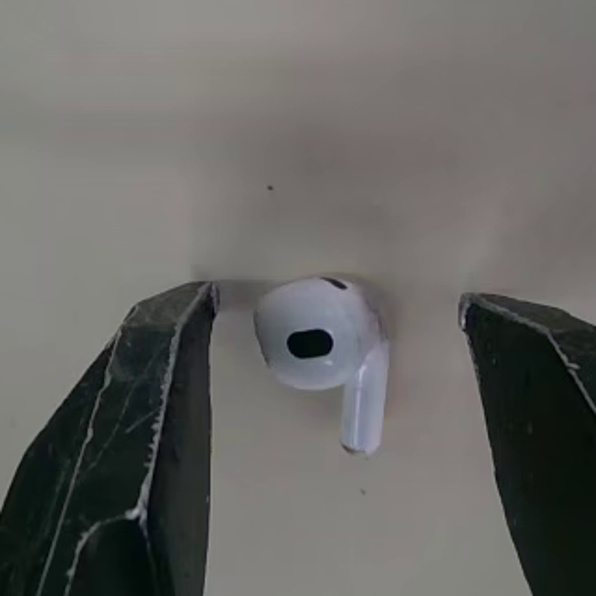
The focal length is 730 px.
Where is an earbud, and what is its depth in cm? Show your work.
Location: (321, 336)
Endpoints: (293, 386), (386, 339)
Size in the image = √((386 - 293)² + (386 - 339)²) = 104 px
True size ≈ 1.5 cm
Depth = focal length · true size / size in the image = 730 · 1.5 / 104 = 10.5 cm
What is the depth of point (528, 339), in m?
0.084
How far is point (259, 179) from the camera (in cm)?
10.4
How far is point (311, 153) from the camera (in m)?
0.103
